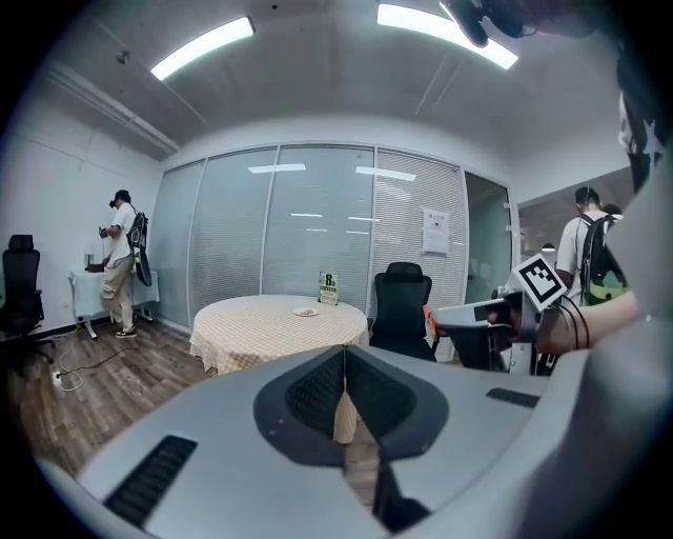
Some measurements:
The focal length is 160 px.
Operator: Tell me how far it is between the small upright sign @ (328, 287) and the point at (208, 242).
(A) 1.56 meters
(B) 3.33 meters
Robot: A
Operator: How far from the camera would you say the point at (413, 354) is?
(A) 0.74 meters
(B) 1.07 meters
Robot: B
Operator: distance camera the small upright sign @ (328, 287)
(A) 1.20 meters
(B) 0.74 meters
Robot: A
